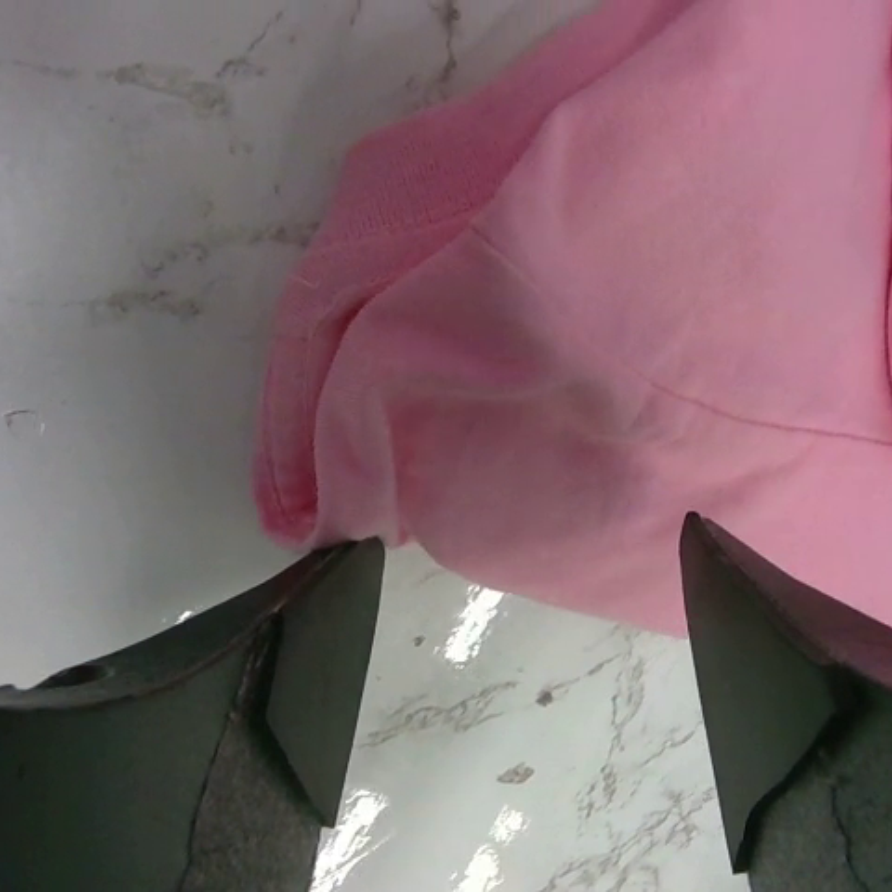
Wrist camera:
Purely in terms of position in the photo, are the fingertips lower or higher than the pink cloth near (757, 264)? lower
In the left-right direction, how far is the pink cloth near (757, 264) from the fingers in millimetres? 51mm right
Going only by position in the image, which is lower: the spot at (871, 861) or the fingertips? the spot at (871, 861)
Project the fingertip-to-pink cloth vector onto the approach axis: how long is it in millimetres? ~52mm
